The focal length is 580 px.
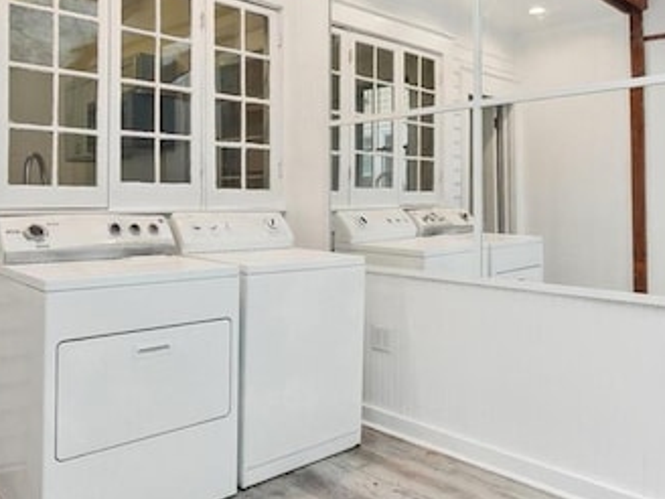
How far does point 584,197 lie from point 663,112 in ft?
1.39

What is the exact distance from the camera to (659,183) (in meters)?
2.22

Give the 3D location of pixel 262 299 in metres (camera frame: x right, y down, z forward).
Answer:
(-0.30, 0.20, 2.40)

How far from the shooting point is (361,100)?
125 inches

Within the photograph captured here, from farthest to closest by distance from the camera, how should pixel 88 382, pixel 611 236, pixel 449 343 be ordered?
1. pixel 449 343
2. pixel 611 236
3. pixel 88 382

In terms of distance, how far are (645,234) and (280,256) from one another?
4.88 ft

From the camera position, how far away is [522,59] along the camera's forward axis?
2509 mm

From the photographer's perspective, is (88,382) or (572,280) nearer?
(88,382)

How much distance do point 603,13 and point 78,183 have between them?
237 cm

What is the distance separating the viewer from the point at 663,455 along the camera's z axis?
223 centimetres

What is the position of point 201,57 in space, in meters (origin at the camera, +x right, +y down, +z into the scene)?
(-0.73, -1.06, 3.04)

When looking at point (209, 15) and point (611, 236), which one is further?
point (209, 15)

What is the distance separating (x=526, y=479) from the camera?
8.43 feet

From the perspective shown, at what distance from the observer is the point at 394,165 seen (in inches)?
121

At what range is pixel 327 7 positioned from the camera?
3.21 metres

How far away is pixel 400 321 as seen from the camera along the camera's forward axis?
3012mm

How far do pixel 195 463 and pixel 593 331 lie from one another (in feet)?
5.24

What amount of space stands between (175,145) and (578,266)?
6.58 feet

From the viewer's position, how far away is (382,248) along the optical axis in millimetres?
3103

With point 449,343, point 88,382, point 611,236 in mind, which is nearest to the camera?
point 88,382

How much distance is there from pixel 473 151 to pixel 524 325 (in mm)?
801

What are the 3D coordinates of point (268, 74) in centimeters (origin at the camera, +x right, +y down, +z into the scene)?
(-40, -109, 343)

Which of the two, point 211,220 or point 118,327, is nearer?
point 118,327
